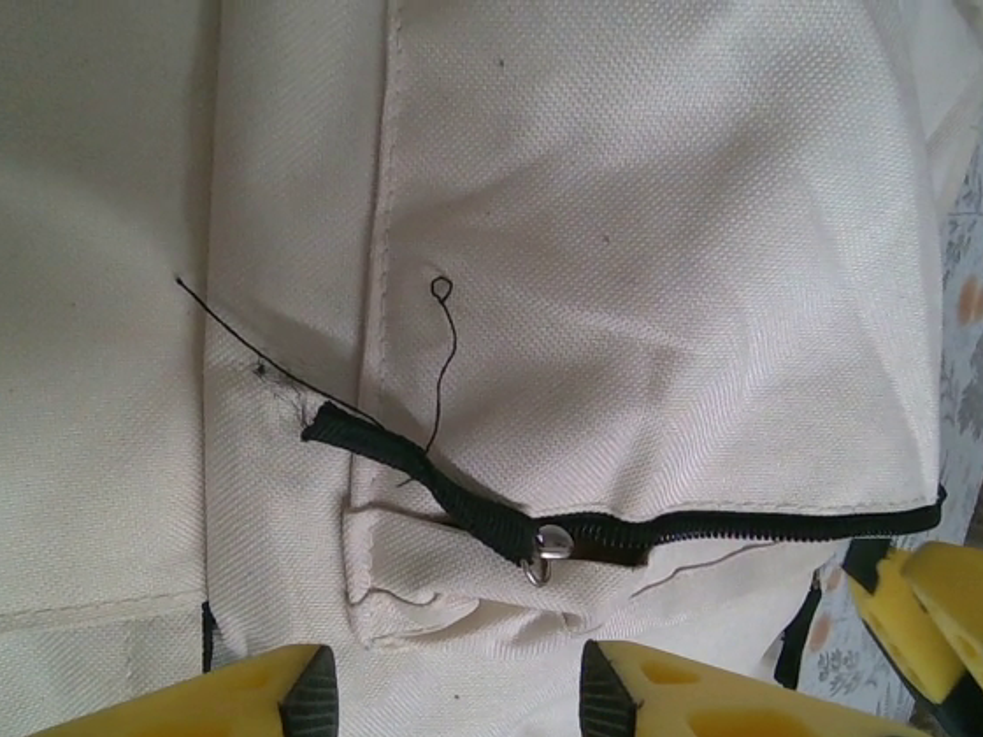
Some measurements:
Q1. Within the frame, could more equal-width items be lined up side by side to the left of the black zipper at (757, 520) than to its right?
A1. yes

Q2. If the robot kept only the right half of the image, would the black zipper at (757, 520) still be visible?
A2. yes

